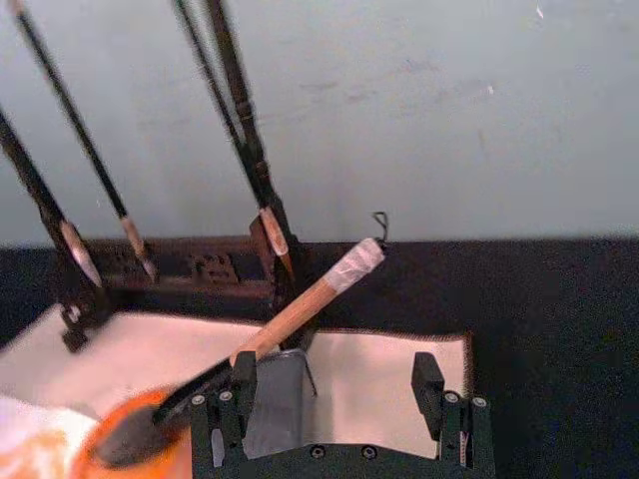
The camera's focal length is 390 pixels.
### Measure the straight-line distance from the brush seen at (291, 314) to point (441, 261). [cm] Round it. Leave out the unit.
23

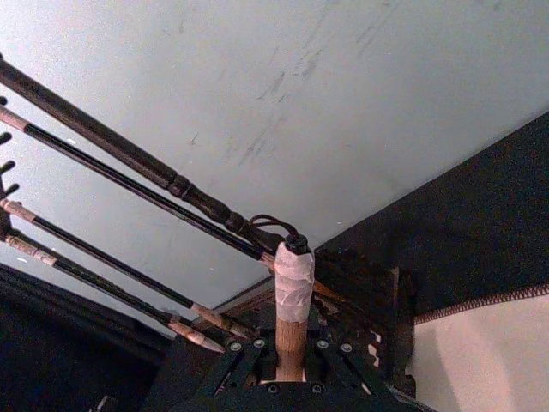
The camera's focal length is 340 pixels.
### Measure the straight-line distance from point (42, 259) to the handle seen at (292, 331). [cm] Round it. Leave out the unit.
32

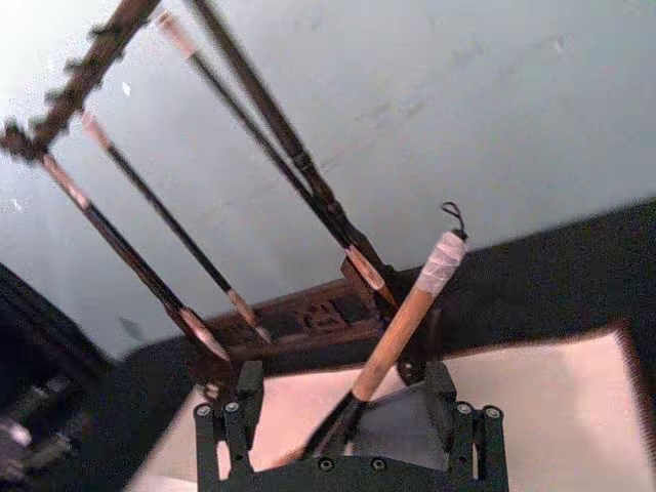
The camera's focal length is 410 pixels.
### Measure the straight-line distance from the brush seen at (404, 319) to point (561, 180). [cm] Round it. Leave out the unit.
25

